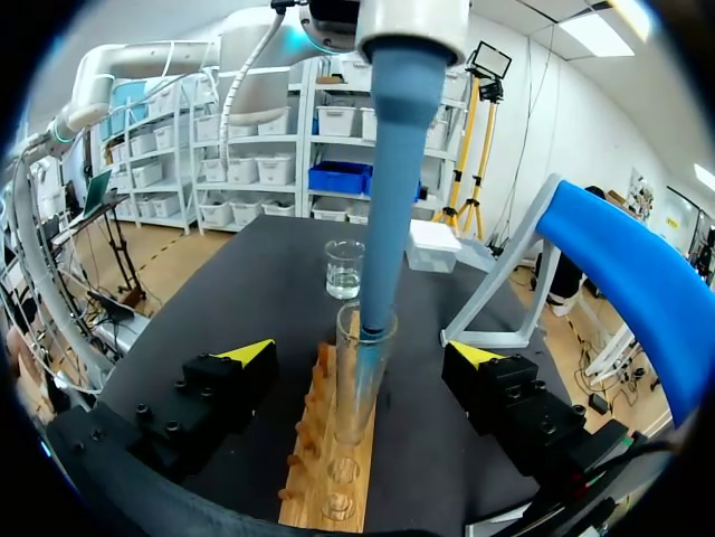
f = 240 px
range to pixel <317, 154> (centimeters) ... 200
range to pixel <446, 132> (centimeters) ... 179
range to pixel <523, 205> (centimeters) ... 212
